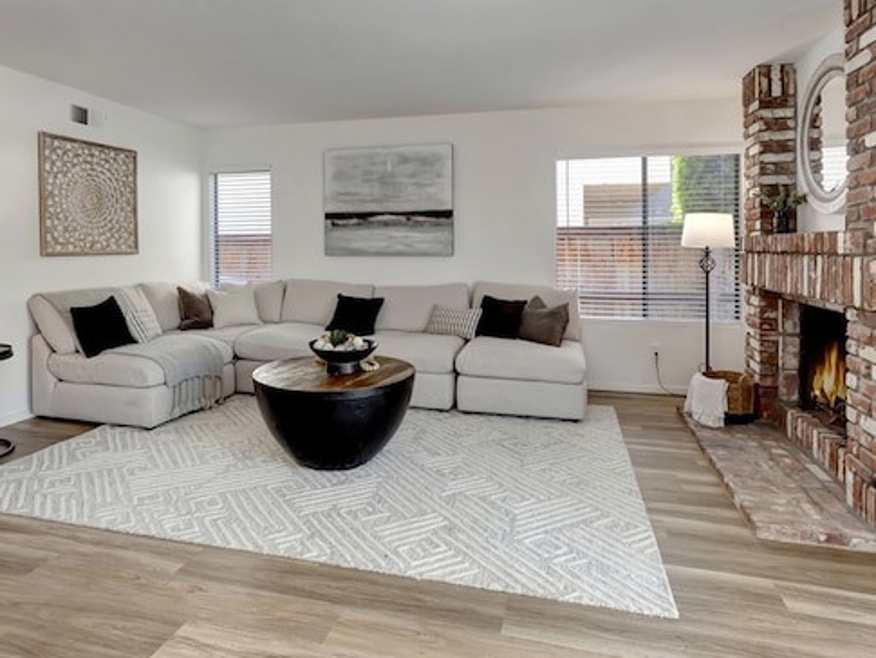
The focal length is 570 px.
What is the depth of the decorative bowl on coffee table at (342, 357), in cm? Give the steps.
Edge pixels: (309, 347), (376, 347)
True size ≈ 39.7 cm
Size in the image = 376 - 309 = 67 px
Distance = focal length · true size / size in the image = 570 · 39.7 / 67 = 337.7 cm
